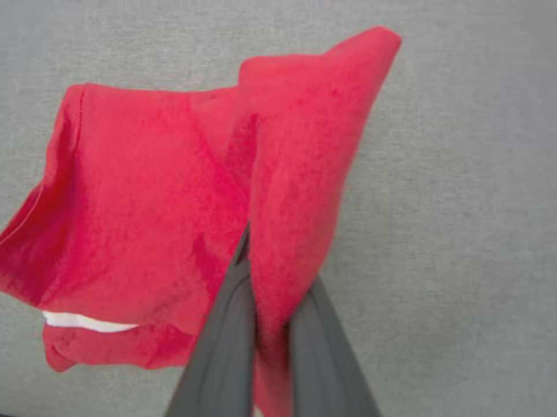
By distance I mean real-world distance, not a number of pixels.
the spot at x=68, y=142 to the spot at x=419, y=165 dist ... 234 mm
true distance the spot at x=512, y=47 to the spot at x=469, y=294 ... 204 mm
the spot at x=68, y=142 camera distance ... 168 mm
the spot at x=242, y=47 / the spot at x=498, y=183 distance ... 215 mm
